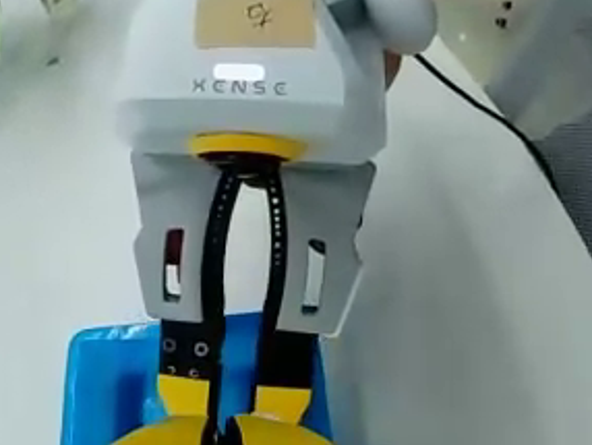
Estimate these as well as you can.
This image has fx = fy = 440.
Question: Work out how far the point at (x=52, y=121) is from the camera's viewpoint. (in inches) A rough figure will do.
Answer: Roughly 16 inches.

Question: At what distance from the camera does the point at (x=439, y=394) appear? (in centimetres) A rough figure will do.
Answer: Roughly 23 centimetres.

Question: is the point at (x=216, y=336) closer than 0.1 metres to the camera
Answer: No.

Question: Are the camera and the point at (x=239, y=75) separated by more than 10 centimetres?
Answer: No.

